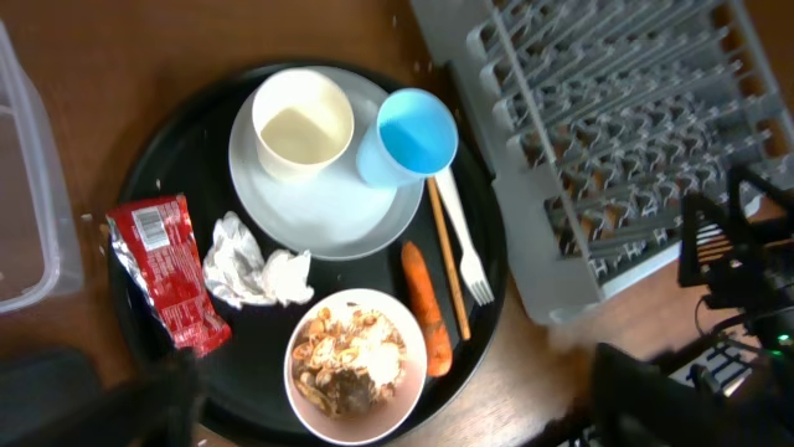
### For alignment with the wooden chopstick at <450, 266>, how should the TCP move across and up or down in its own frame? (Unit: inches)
2.2 in to the right; 6.0 in down

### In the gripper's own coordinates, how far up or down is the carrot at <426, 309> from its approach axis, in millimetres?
166 mm down

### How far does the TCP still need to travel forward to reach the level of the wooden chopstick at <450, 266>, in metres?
0.288 m

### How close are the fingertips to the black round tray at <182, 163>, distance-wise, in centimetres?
32.2 cm

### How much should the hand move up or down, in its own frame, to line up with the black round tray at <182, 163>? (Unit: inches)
1.3 in down

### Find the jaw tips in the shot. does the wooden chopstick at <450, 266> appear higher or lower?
higher

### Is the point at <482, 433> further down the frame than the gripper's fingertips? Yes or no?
yes

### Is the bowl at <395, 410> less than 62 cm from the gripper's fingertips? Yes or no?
yes

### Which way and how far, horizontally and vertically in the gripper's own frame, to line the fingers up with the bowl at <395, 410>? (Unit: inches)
0.1 in to the left; 8.6 in down

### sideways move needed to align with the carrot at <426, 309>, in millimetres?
26 mm to the right

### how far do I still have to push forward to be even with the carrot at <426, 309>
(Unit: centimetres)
23.4 cm

